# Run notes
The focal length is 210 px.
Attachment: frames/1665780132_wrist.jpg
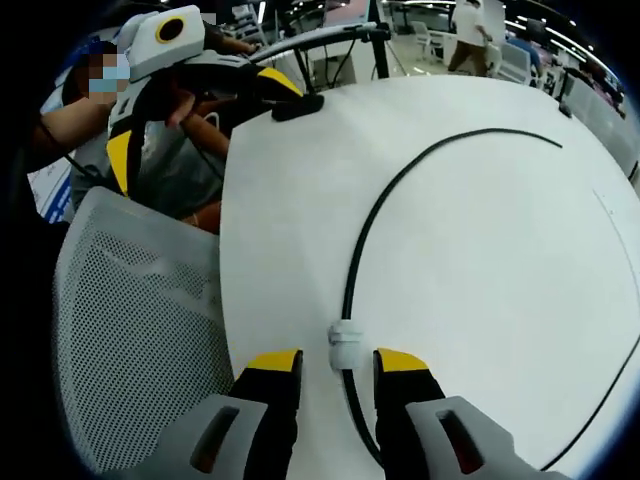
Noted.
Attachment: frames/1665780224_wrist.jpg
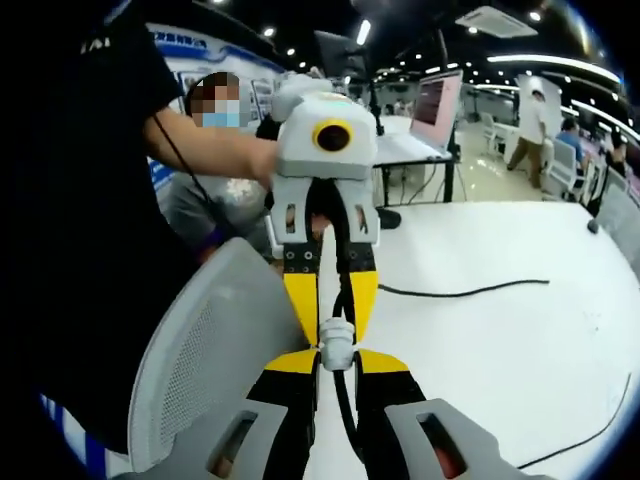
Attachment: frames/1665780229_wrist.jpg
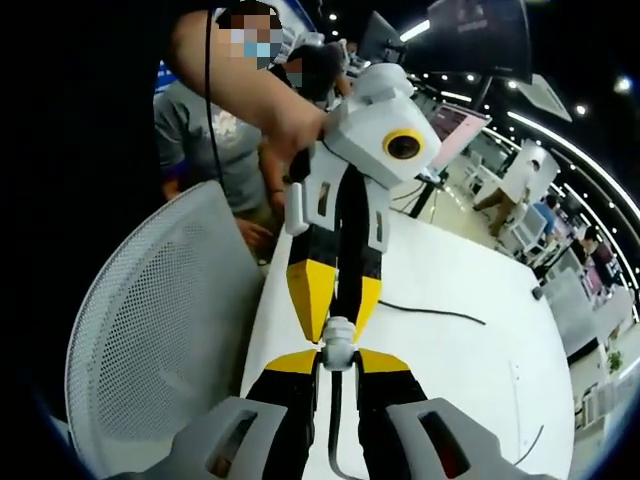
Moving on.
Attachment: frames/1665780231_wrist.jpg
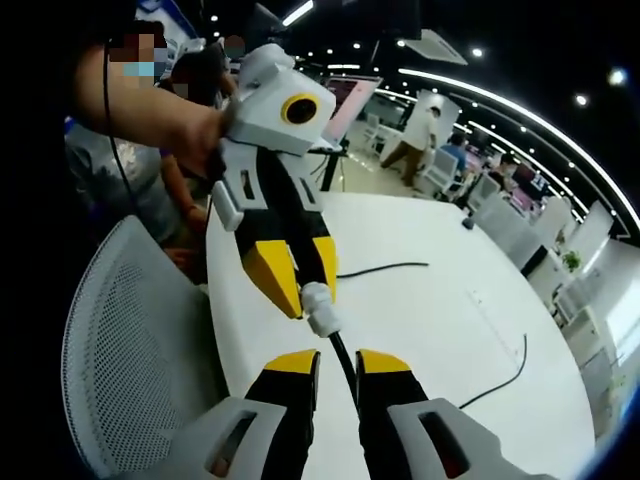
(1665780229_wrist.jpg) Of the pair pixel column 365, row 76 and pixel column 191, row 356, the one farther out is pixel column 191, row 356.
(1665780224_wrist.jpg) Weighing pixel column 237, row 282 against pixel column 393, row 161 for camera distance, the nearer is pixel column 237, row 282.
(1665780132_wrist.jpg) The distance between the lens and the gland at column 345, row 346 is 128 mm.
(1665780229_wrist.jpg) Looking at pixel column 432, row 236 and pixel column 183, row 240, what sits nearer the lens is pixel column 183, row 240.
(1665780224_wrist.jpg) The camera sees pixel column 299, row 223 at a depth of 149 mm.
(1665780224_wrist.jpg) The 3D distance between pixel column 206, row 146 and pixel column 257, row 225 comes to 448 mm.
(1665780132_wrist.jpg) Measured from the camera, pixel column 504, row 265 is 132 mm away.
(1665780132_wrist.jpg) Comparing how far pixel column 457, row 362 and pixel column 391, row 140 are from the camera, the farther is pixel column 391, row 140.
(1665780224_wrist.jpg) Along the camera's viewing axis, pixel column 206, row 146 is 225 mm out.
